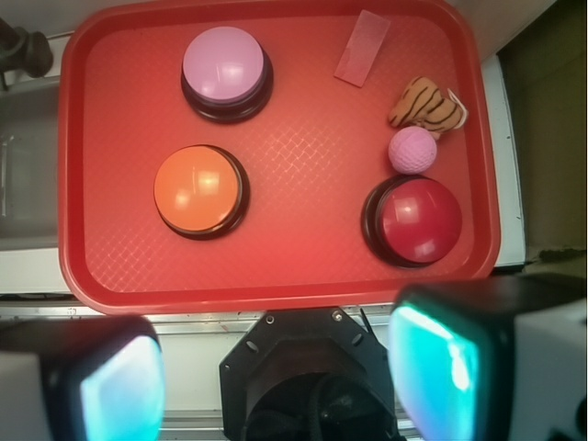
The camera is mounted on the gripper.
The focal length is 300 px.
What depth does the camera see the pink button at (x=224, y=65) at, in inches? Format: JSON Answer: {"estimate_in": 10.1}
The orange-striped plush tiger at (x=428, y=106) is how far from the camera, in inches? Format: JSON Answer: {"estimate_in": 10.2}
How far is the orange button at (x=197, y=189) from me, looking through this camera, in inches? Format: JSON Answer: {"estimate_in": 10.1}
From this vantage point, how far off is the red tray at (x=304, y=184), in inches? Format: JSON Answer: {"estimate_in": 11.4}
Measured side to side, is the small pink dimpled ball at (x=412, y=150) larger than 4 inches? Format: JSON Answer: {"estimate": false}
